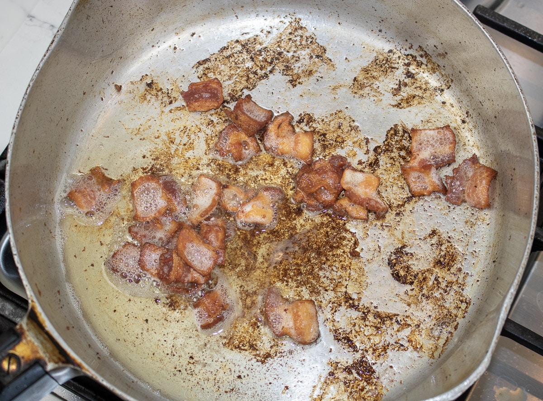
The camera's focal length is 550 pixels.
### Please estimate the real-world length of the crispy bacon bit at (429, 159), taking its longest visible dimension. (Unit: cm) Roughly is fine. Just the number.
4

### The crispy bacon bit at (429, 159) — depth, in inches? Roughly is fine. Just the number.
12

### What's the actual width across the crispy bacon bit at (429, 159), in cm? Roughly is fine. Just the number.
2

